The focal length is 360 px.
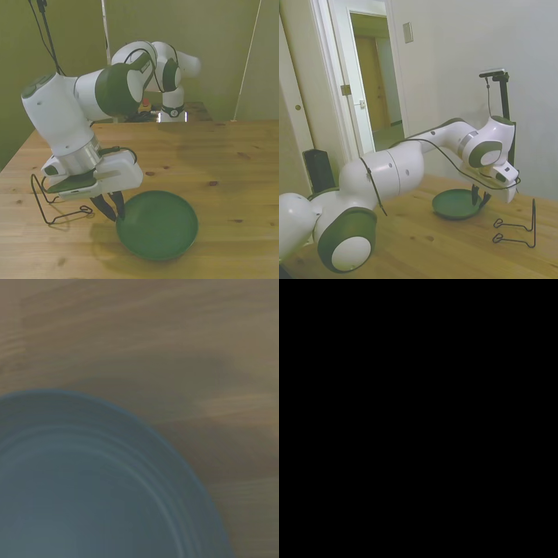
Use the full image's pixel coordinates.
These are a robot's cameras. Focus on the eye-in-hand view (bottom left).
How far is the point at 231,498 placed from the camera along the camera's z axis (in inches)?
7.34

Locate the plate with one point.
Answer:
(78, 500)

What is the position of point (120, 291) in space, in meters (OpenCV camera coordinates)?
(-0.012, -0.077, 0.218)

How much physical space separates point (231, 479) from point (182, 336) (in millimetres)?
82

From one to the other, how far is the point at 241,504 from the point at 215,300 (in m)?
0.109

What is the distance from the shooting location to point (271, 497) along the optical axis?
181 millimetres

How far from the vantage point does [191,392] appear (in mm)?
196

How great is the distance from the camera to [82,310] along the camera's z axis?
22.6 centimetres

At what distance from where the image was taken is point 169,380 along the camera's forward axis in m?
0.200

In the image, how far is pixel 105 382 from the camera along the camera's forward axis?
212 mm

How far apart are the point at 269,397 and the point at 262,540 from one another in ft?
0.237

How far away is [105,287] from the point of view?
222 millimetres

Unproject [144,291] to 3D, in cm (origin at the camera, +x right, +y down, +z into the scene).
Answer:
(0.2, -7.4, 20.8)

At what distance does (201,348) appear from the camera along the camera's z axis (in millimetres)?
195
